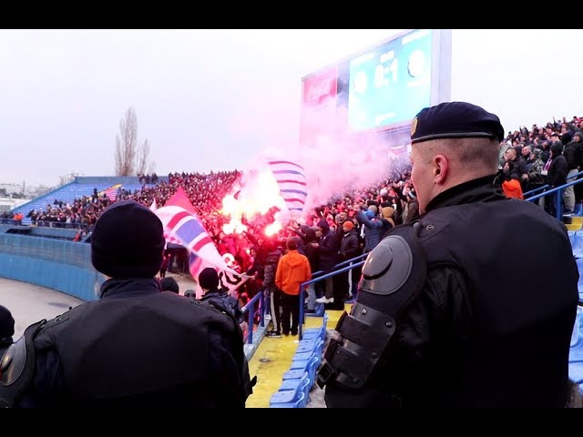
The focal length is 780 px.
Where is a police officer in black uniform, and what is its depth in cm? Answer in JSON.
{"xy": [460, 288], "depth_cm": 214.8}
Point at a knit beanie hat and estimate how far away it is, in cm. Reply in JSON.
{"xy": [127, 241], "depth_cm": 236.8}
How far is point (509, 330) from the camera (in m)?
2.149
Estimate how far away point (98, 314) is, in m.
2.294
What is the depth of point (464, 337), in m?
2.141
